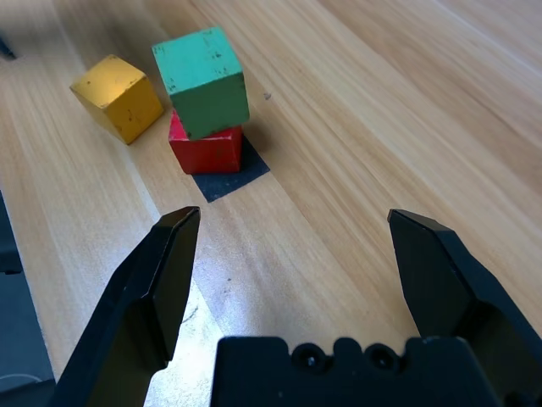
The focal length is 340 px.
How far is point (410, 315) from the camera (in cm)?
17.9
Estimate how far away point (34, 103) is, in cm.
27.8
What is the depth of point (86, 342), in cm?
6.8
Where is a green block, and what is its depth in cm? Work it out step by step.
Position in the image: (200, 68)
Edges: (188, 35), (221, 129)
Span in pixels = sqrt((221 - 188)**2 + (129 - 35)**2) = 100 px
True span ~ 5.7 cm
Distance = focal length * true span / span in pixels = 340 * 5.7 / 100 = 19.4 cm
